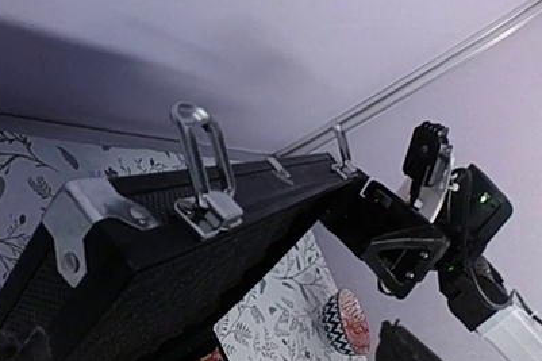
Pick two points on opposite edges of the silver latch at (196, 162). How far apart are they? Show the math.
Real size: about 4.1 cm
Endpoints: (182, 103), (215, 235)
Apparent size = sqrt((215 - 182)^2 + (235 - 103)^2) = 136 px
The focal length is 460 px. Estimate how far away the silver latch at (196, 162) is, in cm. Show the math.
Distance from the camera = focal length * real size / apparent size = 460 * 4.1 / 136 = 13.9 cm
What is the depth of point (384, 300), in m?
0.81
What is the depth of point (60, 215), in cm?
11.4
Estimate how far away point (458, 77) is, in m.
0.80
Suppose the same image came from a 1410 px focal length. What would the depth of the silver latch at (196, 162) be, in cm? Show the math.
Distance from the camera = focal length * real size / apparent size = 1410 * 4.1 / 136 = 42.5 cm
